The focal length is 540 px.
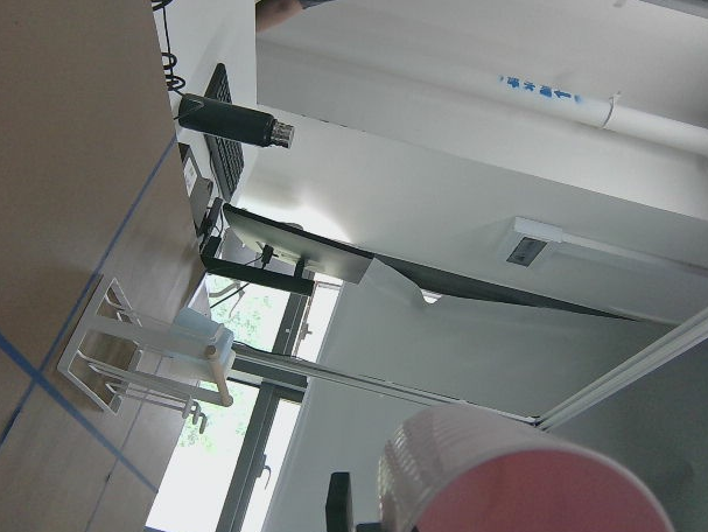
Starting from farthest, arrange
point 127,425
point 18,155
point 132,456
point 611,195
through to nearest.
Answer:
1. point 611,195
2. point 132,456
3. point 127,425
4. point 18,155

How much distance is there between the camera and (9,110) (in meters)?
0.447

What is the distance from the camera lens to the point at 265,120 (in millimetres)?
1073

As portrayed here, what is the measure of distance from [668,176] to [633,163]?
0.169m

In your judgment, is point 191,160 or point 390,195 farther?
point 390,195

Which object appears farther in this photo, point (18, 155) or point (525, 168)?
point (525, 168)

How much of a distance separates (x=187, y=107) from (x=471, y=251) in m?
2.189

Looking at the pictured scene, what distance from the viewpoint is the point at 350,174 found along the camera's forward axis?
267.5 centimetres

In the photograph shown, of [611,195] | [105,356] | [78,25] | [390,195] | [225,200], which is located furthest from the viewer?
[390,195]

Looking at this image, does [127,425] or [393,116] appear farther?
[393,116]

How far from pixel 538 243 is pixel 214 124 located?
2.002m

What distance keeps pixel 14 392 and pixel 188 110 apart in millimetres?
674

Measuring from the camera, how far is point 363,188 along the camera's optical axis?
2.741m

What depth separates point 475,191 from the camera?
2.590m

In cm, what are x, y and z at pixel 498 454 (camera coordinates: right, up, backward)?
(5.1, -6.6, -19.1)

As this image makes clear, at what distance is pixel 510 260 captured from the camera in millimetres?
2869

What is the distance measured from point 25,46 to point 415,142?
82.01 inches

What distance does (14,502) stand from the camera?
0.618 m

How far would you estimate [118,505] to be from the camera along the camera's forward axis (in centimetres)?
100.0

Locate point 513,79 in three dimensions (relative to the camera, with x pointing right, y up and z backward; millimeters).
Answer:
(721, 840, -2451)

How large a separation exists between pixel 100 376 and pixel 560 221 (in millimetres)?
2348

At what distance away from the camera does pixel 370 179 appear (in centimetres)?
266.8

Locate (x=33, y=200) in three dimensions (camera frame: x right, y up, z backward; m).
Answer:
(-0.305, 0.063, -0.511)
